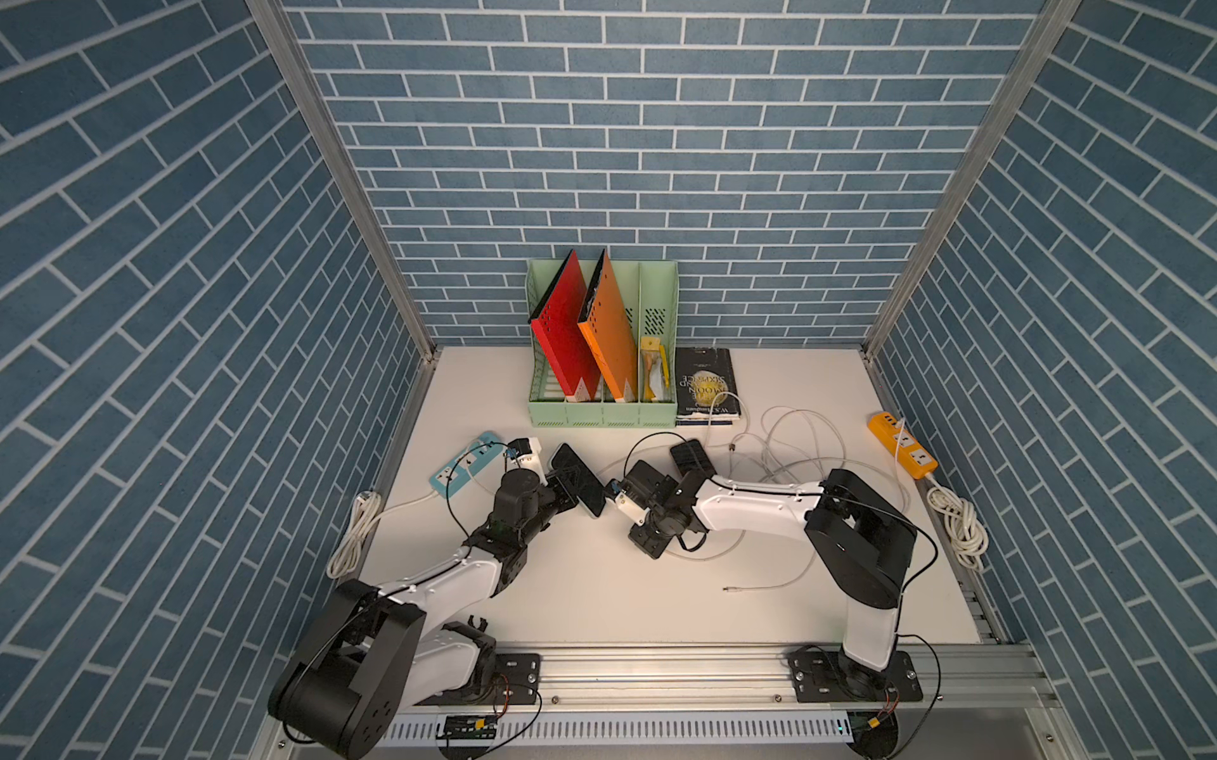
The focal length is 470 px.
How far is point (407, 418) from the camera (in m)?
1.15
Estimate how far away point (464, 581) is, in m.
0.56
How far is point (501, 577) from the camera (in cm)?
63.6
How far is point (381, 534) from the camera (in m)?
0.92
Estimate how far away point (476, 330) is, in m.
1.23
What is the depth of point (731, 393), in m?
1.09
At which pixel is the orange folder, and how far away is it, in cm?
(603, 322), 89.2 cm
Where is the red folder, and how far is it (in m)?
(554, 320), 0.885 m
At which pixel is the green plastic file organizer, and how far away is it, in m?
(648, 291), 1.090 m
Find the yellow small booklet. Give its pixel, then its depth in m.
(656, 363), 1.150 m
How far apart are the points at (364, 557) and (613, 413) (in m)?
0.56
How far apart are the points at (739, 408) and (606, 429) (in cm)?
31.1
